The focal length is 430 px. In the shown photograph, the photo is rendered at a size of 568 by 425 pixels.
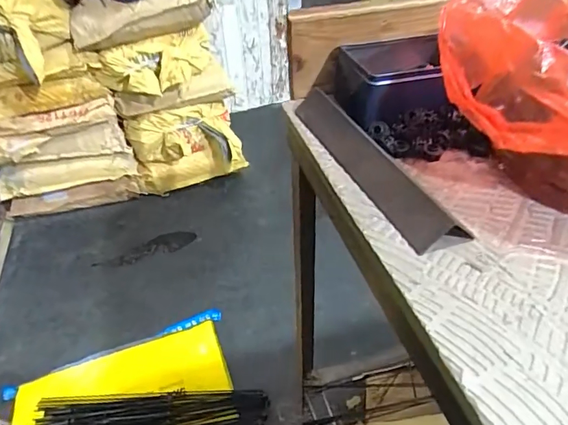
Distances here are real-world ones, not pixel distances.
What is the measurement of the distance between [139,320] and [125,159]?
0.664 metres

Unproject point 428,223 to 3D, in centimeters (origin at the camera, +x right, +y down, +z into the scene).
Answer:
(10.8, 0.8, 32.1)

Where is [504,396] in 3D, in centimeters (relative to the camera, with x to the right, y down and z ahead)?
(12.3, 10.3, 24.1)

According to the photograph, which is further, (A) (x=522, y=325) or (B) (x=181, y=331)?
(B) (x=181, y=331)

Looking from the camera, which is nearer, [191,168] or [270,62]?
[191,168]

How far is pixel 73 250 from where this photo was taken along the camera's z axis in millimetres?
1520

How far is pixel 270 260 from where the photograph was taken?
1417 mm

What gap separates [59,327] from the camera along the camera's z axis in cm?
128.1

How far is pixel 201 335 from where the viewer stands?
45.40 inches

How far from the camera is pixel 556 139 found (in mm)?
317

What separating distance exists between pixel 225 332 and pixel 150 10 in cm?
104.8

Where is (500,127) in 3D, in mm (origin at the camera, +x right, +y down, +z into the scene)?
(168, -66, 334)

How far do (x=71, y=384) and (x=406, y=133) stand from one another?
107.4 cm

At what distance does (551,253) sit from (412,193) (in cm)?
11.2

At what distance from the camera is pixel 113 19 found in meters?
1.386

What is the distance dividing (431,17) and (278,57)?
5.865ft

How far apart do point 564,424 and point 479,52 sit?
0.945ft

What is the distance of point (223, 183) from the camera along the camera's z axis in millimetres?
1816

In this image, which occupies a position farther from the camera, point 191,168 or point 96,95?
point 191,168

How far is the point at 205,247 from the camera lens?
1570mm

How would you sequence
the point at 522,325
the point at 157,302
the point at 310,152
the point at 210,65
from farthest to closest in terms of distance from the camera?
1. the point at 210,65
2. the point at 157,302
3. the point at 310,152
4. the point at 522,325

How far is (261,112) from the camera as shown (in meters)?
2.493

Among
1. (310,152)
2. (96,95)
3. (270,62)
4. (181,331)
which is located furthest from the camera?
(270,62)
